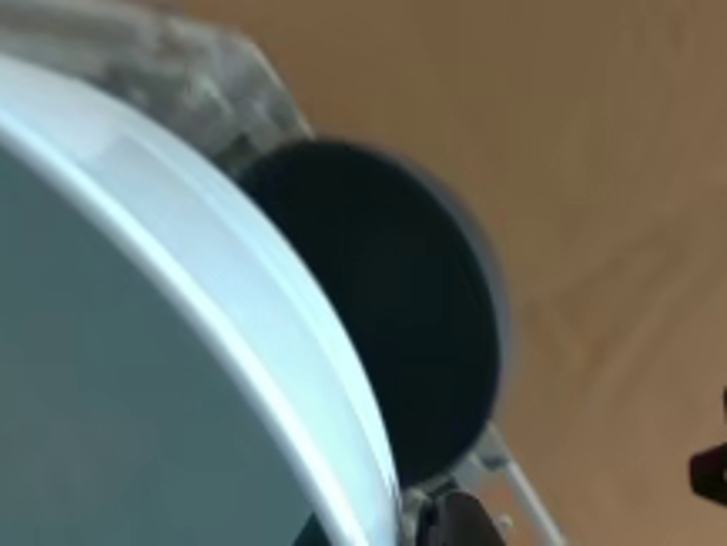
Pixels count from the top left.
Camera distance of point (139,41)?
Around 64.3 centimeters.

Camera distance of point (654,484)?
Around 91.2 centimeters.

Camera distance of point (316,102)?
Around 95.8 centimeters.

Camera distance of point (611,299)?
Around 90.2 centimeters.

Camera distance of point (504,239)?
Around 92.3 centimeters.

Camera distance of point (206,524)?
Around 12.0 centimeters.

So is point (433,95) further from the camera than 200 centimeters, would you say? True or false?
False.

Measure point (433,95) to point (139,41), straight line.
Around 34.1 centimeters.

